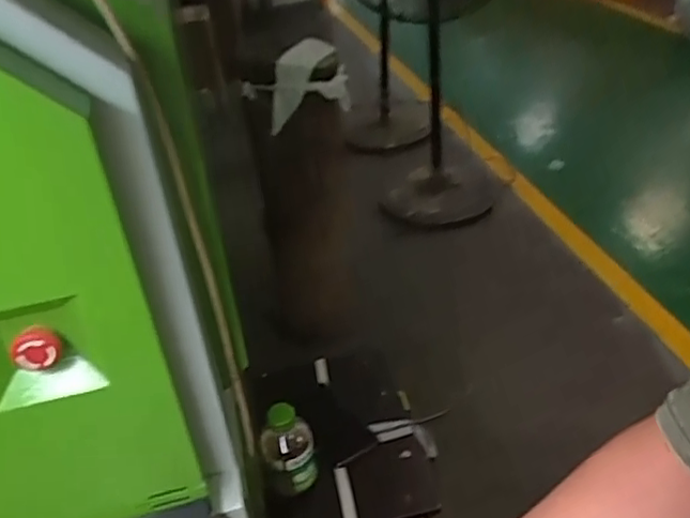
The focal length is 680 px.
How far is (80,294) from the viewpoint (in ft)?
1.746

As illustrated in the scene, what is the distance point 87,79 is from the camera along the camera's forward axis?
50.1 centimetres

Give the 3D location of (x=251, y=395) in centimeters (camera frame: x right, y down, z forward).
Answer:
(-16.4, 24.0, 119.3)

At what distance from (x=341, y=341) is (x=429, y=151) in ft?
2.950

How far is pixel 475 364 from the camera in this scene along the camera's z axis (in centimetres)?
207.9

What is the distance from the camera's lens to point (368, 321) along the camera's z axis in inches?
78.04

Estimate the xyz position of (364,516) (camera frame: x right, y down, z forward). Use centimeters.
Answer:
(2.6, 35.0, 92.0)

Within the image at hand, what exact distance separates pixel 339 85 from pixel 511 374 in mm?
1105

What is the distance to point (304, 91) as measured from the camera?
147.9 cm

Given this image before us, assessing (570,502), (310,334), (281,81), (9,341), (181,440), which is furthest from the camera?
(310,334)

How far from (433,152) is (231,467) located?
1885 millimetres

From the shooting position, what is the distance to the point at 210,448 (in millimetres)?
732

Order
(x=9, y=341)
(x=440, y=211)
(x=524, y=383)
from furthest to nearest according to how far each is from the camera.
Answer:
(x=440, y=211), (x=524, y=383), (x=9, y=341)

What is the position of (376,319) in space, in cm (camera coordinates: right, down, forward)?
(9.1, 17.7, 198.2)

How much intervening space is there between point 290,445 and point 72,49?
0.602 metres

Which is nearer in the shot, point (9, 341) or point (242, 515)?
point (9, 341)

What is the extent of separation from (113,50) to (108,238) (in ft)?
0.508

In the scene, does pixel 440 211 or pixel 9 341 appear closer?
pixel 9 341

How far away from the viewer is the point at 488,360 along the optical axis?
2.086 m

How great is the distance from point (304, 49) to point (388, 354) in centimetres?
94.2

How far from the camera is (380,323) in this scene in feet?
6.524

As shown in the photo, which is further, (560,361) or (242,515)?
(560,361)

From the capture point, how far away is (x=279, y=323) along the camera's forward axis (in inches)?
73.83
